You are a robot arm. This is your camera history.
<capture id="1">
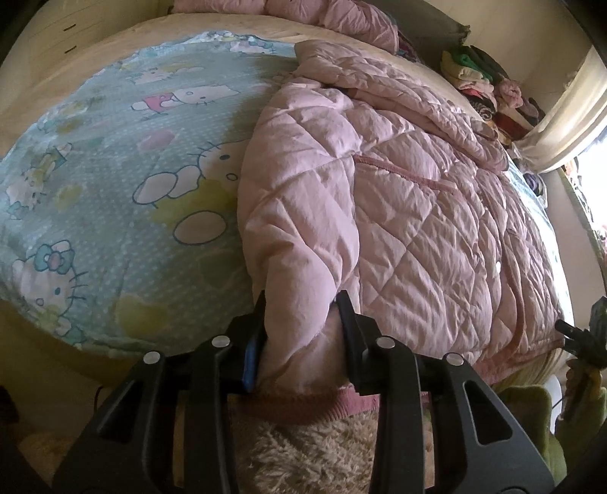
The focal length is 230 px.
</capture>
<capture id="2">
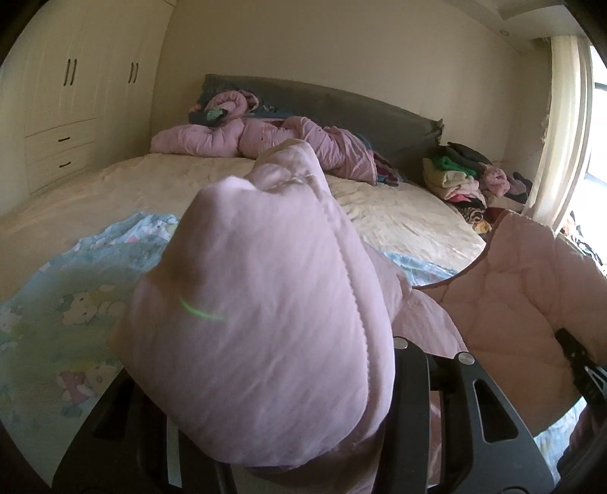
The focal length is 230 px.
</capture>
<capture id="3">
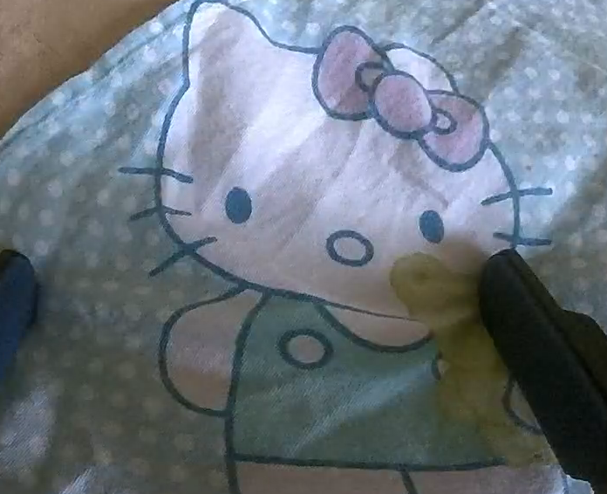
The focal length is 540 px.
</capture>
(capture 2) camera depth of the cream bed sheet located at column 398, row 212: 92.1 centimeters.
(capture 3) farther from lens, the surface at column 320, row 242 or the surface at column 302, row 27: The surface at column 302, row 27.
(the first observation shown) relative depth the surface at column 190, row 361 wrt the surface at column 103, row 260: -4.4 centimeters.
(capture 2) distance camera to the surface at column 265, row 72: 170.2 centimeters.
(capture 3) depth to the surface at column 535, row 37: 11.5 centimeters.
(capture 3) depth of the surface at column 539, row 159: 10.0 centimeters.
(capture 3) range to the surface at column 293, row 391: 8.4 centimeters.
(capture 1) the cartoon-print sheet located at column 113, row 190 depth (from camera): 13.9 centimeters.
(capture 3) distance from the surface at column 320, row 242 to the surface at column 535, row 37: 7.4 centimeters.
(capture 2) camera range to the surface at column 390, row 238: 66.7 centimeters.
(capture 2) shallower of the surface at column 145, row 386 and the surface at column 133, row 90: The surface at column 145, row 386.
